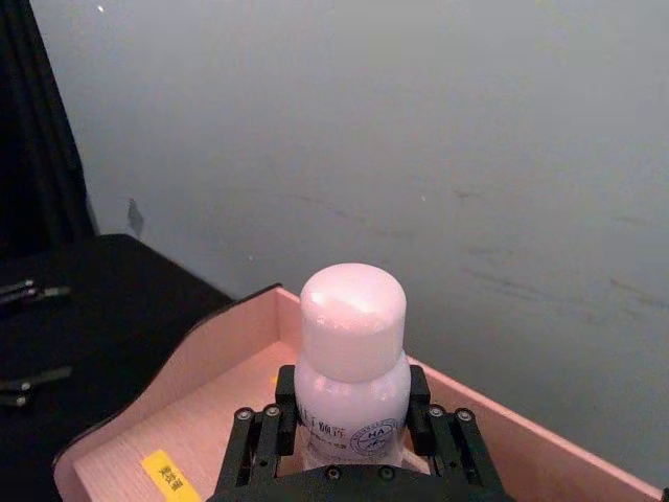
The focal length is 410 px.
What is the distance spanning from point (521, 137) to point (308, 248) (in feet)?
0.800

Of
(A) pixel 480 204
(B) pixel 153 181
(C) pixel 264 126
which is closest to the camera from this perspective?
(A) pixel 480 204

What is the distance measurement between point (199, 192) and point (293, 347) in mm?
303

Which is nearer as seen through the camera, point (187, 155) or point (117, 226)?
point (187, 155)

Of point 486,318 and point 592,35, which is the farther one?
point 486,318

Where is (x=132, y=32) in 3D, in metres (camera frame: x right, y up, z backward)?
(-0.265, 0.290, -0.541)

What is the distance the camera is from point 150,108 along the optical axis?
57.7cm

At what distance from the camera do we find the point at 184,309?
56.8cm

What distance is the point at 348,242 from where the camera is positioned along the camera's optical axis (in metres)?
0.404

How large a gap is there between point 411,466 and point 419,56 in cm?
26.1

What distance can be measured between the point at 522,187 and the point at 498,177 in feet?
0.058

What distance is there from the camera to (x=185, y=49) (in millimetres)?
475

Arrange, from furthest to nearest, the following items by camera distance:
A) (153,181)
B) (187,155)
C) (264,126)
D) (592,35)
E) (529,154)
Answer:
(153,181), (187,155), (264,126), (529,154), (592,35)

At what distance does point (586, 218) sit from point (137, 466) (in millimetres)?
321

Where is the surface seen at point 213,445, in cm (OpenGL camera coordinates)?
(-7.8, -12.8, -27.1)

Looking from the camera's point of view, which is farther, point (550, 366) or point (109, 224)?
point (109, 224)

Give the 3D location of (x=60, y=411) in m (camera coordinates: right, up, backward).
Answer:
(-0.267, -0.157, -0.400)

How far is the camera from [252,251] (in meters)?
0.524

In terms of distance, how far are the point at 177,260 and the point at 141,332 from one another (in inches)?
7.39

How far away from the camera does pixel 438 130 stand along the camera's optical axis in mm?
302

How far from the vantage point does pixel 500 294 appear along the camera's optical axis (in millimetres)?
313

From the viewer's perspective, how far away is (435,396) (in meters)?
0.257

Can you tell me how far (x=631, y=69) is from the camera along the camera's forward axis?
0.217 metres
